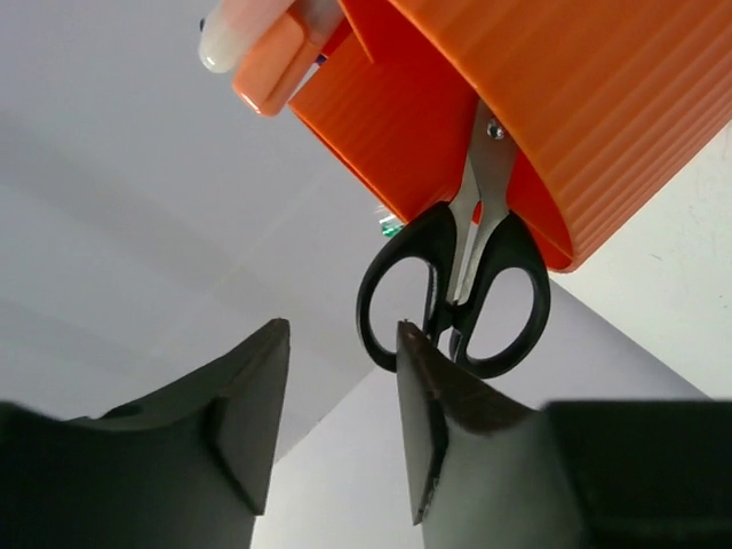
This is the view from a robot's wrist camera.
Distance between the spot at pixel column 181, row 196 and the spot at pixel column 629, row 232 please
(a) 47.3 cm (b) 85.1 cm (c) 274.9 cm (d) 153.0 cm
(a) 47.3 cm
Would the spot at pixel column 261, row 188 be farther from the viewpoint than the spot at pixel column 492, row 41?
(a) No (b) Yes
(b) Yes
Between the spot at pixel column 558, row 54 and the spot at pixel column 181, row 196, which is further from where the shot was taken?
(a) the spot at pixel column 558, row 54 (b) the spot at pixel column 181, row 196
(b) the spot at pixel column 181, row 196
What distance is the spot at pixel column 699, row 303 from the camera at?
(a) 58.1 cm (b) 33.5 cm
(b) 33.5 cm
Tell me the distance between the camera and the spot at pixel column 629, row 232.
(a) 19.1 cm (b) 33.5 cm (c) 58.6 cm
(b) 33.5 cm
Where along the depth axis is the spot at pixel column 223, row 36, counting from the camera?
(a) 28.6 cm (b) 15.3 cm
(b) 15.3 cm
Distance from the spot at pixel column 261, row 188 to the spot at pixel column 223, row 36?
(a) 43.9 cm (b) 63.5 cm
(a) 43.9 cm
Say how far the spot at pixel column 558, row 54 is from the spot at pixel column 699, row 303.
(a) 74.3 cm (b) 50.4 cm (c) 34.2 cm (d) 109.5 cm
(c) 34.2 cm
